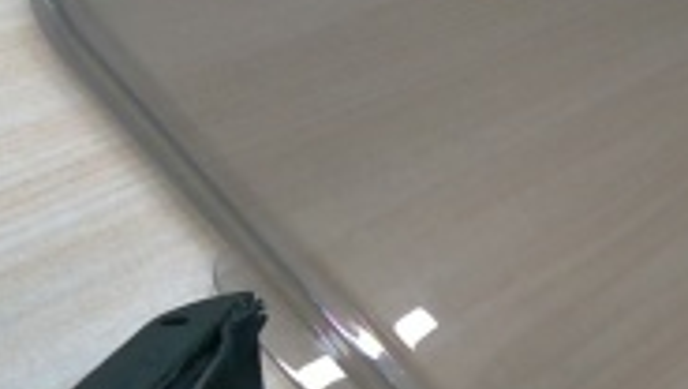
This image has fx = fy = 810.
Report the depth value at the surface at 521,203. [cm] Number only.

19.4

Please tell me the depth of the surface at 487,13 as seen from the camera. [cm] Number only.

23.8

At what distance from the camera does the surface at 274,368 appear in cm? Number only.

15.6

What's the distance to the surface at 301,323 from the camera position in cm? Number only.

16.3

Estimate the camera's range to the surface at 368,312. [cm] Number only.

16.7

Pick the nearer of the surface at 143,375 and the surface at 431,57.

surface at 143,375

